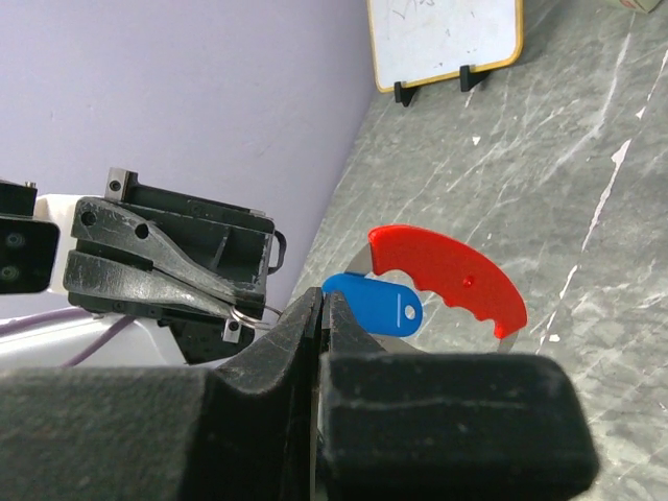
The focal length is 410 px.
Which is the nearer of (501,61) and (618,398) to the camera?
(618,398)

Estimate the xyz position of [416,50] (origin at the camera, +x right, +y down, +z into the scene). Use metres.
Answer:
(0.108, -0.282, 0.584)

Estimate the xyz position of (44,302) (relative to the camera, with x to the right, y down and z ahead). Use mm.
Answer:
(-425, 78, 580)

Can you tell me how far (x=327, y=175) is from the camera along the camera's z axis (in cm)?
79.9

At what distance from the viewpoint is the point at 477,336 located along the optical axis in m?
0.400

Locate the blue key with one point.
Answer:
(378, 303)

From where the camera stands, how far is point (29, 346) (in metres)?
0.316

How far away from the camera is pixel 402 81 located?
24.76 inches

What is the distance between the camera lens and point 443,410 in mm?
32

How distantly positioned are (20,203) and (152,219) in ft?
0.242

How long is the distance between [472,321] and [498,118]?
0.788 feet

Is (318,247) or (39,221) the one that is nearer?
(39,221)

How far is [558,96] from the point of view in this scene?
1.356 feet

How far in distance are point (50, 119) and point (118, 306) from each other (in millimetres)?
522

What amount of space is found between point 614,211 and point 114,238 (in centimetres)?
35.8

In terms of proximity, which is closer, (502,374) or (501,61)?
(502,374)

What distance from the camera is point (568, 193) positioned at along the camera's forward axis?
370mm

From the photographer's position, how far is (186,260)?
18.2 cm
